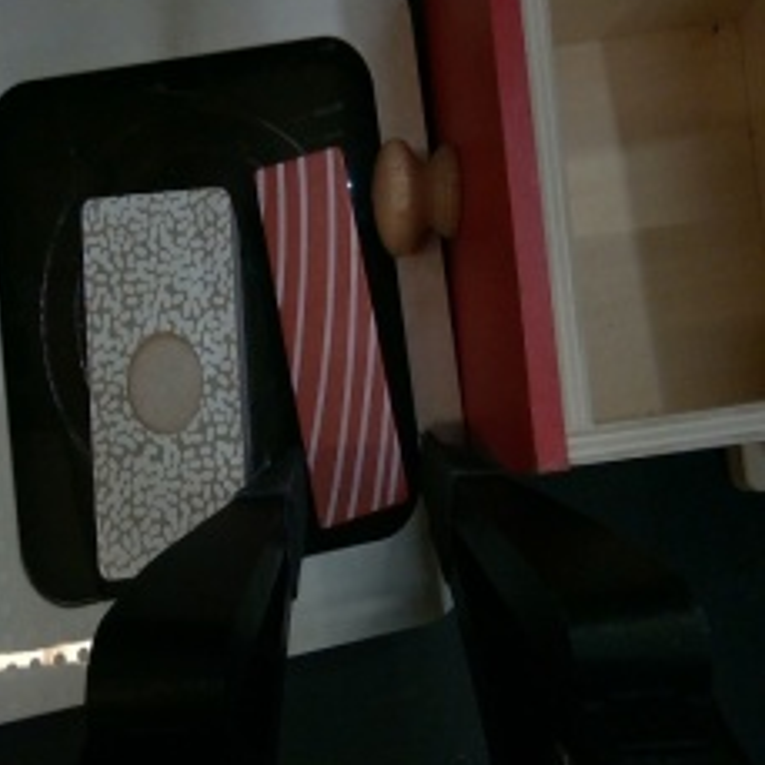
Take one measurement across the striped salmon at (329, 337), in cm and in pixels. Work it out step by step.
Actual size ≈ 2.6 cm
Edge pixels: (284, 346), (376, 329)
Size in pixels = √((376 - 284)² + (346 - 329)²) = 94 px
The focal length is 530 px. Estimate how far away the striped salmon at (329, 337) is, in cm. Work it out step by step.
Depth = focal length × actual size / size in pixels = 530 × 2.6 / 94 = 14.7 cm
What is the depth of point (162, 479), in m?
0.136
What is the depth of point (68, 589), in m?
0.150
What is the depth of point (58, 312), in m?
0.157
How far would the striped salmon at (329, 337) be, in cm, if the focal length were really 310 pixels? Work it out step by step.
Depth = focal length × actual size / size in pixels = 310 × 2.6 / 94 = 8.6 cm
